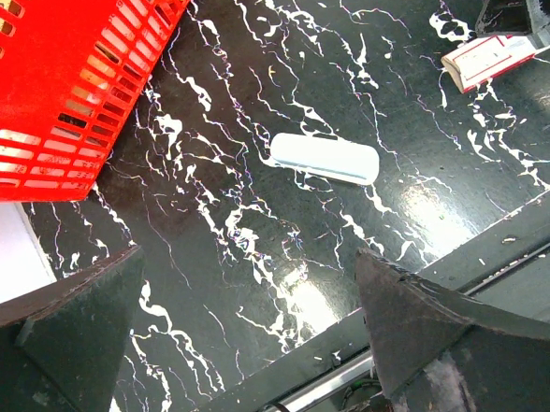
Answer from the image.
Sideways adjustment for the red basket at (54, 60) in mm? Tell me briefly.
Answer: Best guess: 171 mm left.
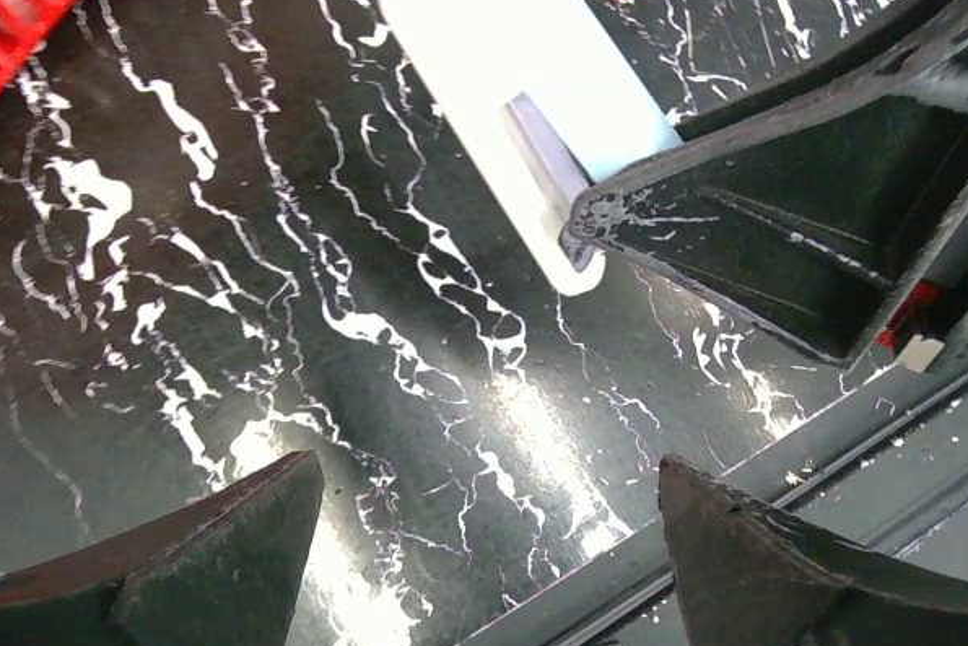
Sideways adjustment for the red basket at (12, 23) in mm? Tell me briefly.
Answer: Best guess: 203 mm left.
